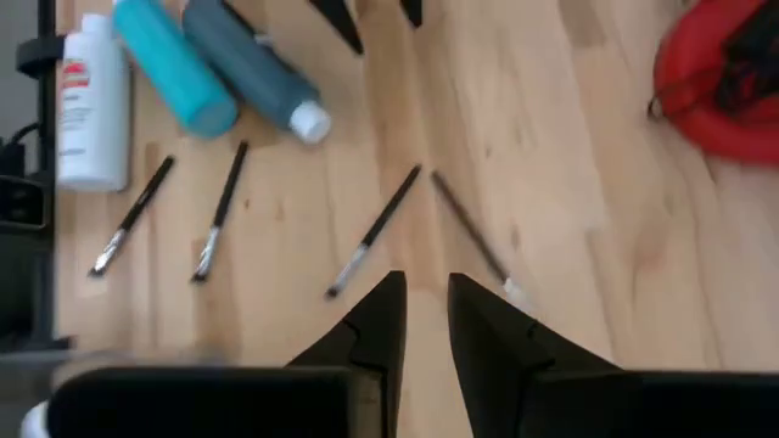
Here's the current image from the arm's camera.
(1) In a horizontally flipped print of this photo, which half, left or right, should you tell a friend to check for the thin dark paintbrush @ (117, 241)?
Solution: right
(2) If you packed items into a bag while scanning the picture left to right, would the thin dark paintbrush go in after the white cap @ (309, 121)?
Solution: no
